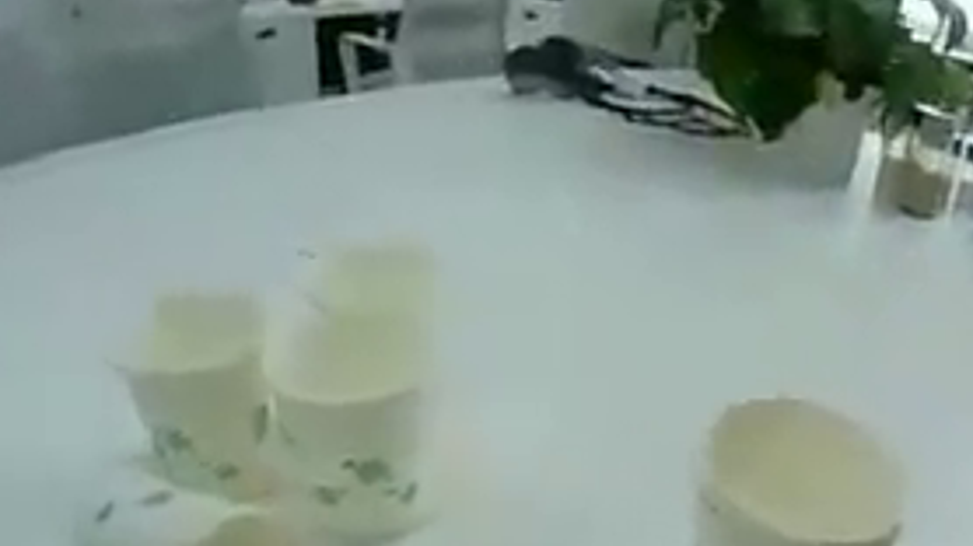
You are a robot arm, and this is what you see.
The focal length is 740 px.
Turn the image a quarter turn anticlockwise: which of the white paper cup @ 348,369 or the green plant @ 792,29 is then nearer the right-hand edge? the white paper cup
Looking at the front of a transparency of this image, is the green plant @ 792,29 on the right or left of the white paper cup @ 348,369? right
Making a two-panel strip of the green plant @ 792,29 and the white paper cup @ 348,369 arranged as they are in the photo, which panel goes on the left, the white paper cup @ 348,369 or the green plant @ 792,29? the white paper cup
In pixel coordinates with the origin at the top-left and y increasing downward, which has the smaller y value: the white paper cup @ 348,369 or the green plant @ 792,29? the green plant
